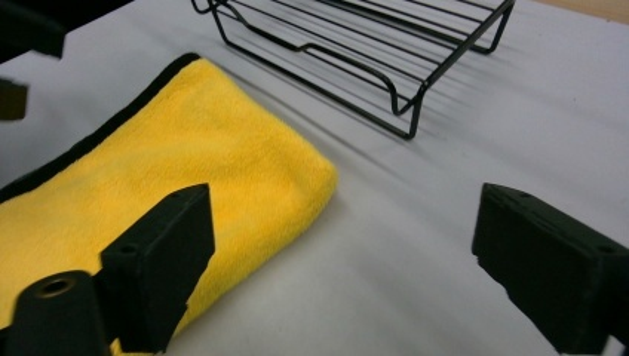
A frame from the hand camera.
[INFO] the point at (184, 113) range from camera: 8.2 inches
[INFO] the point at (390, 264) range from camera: 6.4 inches
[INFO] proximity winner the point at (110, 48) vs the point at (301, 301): the point at (301, 301)
